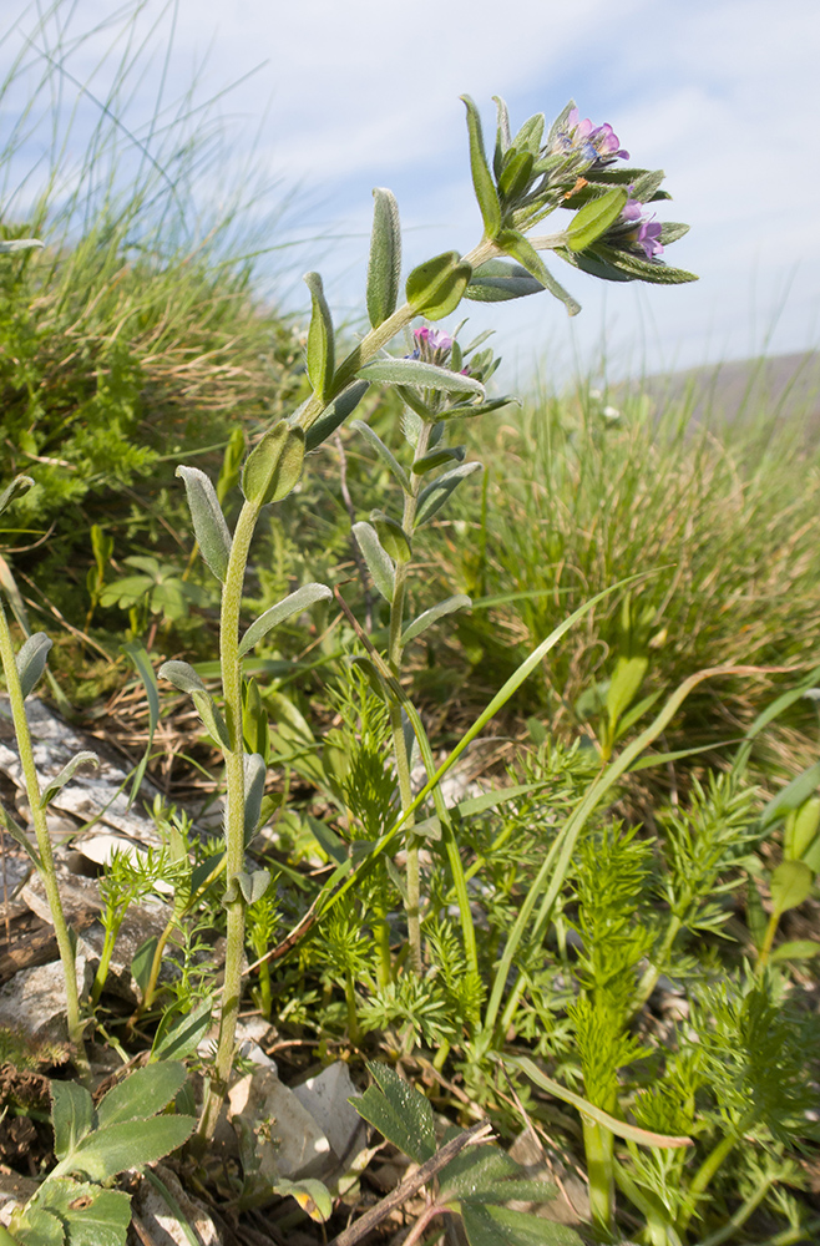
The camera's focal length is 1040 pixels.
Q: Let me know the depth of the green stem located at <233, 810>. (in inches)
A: 8.3 inches.
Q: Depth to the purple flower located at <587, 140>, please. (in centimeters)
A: 20.4 centimeters.
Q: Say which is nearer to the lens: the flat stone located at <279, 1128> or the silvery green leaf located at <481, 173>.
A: The silvery green leaf.
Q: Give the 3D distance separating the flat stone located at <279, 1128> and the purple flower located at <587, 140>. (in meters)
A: 0.225 meters.
